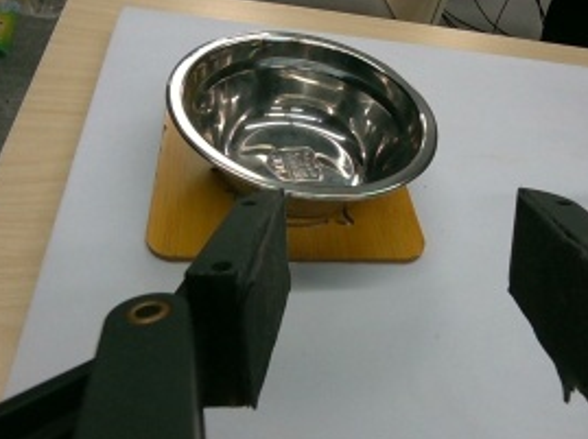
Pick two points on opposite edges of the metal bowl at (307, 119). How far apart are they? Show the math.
Physical size ≈ 13.2 cm
Opposite edges: (180, 61), (413, 177)
Size in the image = √((413 - 180)² + (177 - 61)²) = 260 px
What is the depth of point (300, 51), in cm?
28.7
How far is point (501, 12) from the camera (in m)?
2.353
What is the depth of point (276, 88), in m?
0.288
